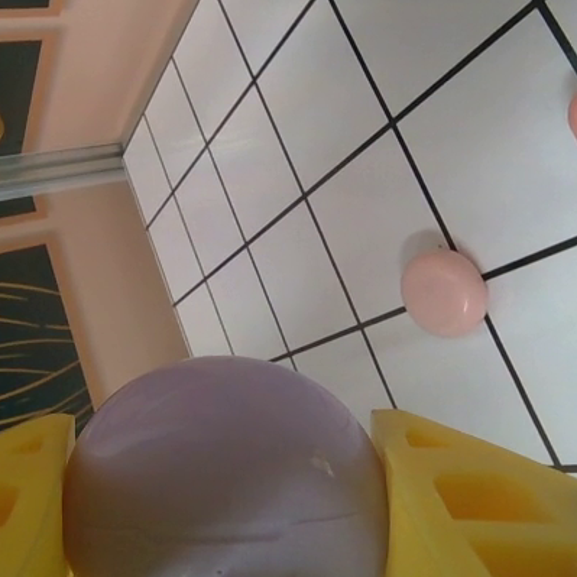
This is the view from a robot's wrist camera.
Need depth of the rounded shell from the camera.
0.071 m.
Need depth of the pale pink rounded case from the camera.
0.300 m.
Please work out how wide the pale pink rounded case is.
0.044 m.
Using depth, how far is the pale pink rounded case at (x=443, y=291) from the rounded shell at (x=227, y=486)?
0.258 m.
